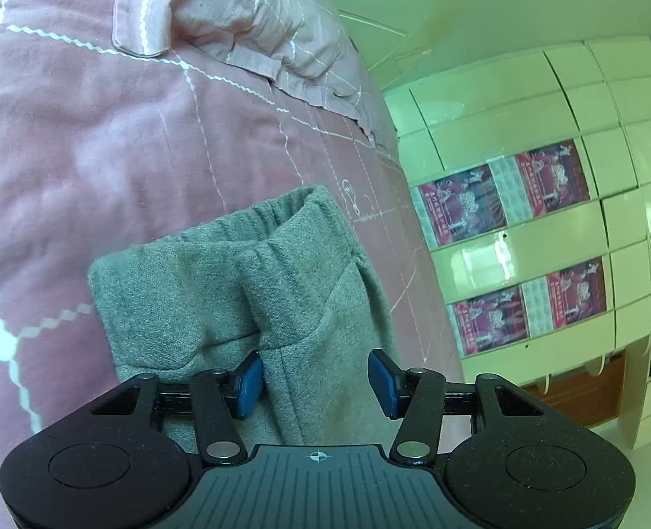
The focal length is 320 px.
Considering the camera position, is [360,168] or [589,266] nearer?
[360,168]

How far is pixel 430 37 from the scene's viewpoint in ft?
3.555

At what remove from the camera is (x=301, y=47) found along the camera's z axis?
1.216 feet

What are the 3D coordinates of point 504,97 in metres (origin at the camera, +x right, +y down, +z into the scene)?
(1.021, -0.964, 1.471)

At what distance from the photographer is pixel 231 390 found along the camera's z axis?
9.5 cm

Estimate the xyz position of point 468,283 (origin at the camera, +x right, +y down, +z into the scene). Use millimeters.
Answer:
(846, 108, 1797)

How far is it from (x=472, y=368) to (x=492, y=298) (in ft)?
1.612

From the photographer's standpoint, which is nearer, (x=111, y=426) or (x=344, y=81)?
(x=111, y=426)

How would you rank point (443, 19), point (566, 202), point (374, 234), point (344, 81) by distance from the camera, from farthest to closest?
point (566, 202), point (443, 19), point (344, 81), point (374, 234)

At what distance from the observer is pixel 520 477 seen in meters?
0.046

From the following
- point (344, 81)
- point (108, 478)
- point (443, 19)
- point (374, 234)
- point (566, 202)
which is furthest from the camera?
point (566, 202)

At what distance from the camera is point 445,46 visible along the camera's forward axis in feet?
3.958

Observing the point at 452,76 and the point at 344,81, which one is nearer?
the point at 344,81

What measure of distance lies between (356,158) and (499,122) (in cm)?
153.4

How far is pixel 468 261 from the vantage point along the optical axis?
1768mm

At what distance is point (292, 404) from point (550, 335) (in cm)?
216.5

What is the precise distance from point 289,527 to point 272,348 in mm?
91

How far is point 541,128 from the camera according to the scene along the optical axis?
1442 mm

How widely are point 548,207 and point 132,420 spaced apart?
6.642 ft

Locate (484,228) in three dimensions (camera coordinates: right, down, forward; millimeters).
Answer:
(904, -213, 1699)

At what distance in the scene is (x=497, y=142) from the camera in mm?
1557

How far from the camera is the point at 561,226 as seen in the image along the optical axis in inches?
60.39

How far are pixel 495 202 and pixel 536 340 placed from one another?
0.916 m
